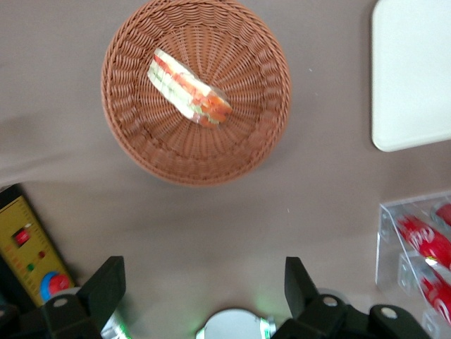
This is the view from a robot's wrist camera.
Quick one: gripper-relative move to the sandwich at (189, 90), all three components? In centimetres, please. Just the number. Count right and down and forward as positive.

-3.8, -12.7, 22.7

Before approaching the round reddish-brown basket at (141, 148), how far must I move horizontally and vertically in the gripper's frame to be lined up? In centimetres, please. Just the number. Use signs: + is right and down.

-13.4, -4.3

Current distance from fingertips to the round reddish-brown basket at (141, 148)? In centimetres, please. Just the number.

34.6

